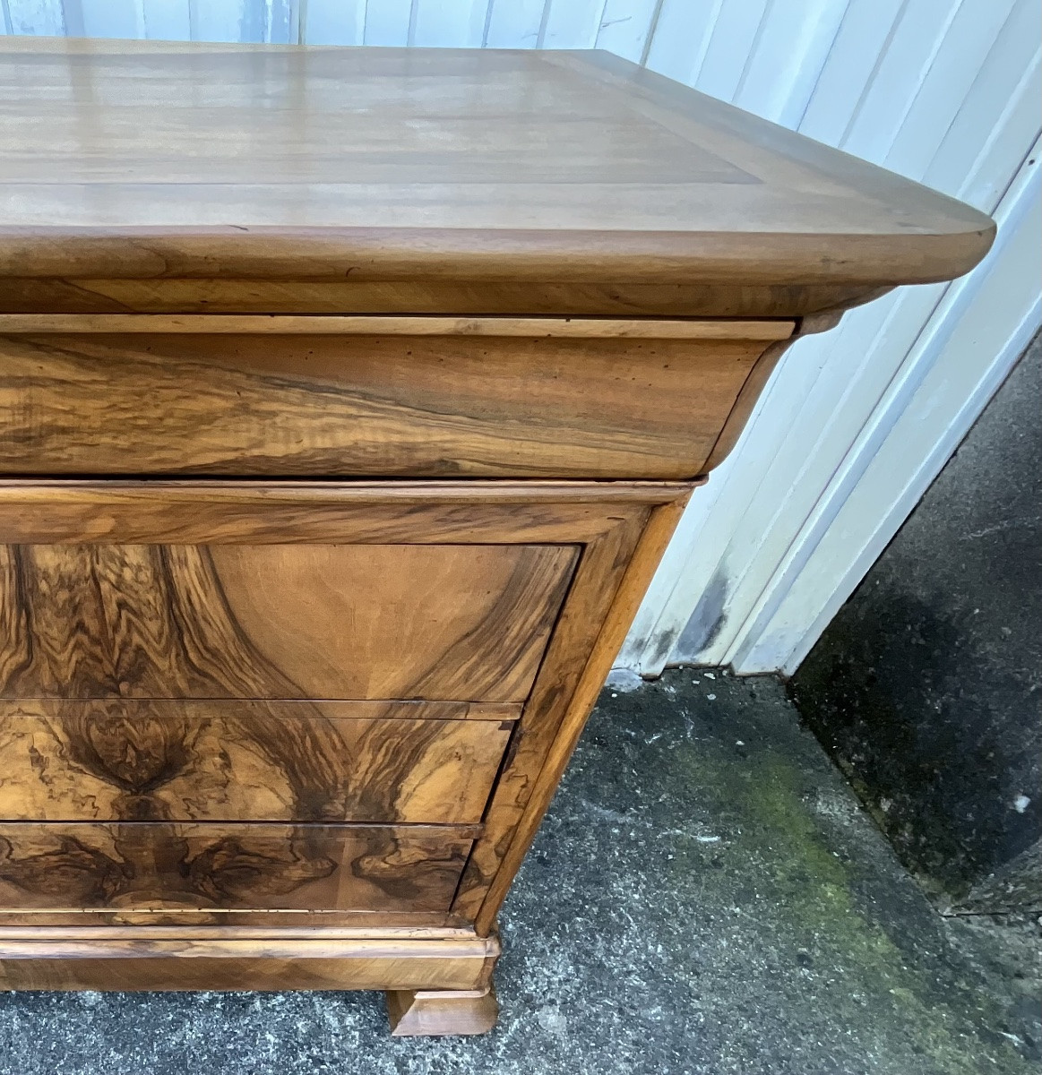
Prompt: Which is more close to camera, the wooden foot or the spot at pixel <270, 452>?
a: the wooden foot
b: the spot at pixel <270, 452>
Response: b

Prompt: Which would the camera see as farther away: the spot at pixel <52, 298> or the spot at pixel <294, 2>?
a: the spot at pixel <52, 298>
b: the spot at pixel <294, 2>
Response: b

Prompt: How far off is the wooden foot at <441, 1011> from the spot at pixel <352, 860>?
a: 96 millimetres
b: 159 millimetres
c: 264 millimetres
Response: c

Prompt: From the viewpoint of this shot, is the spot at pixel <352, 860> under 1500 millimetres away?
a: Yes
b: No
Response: a

